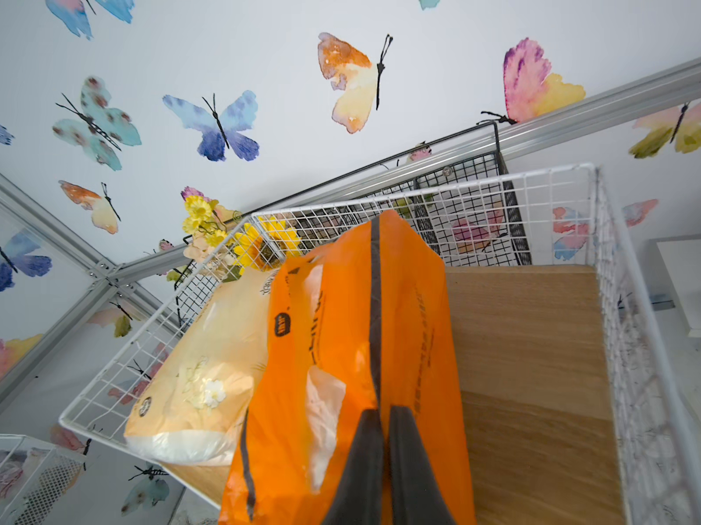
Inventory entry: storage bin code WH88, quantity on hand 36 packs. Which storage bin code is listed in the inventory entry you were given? WH88
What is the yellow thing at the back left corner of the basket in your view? Yellow flowers
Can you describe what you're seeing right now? My gripper is over a white wire basket with a wooden base holding soft plastic packages, in front of white walls covered in colorful butterflies.
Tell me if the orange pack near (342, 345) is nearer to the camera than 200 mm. Yes.
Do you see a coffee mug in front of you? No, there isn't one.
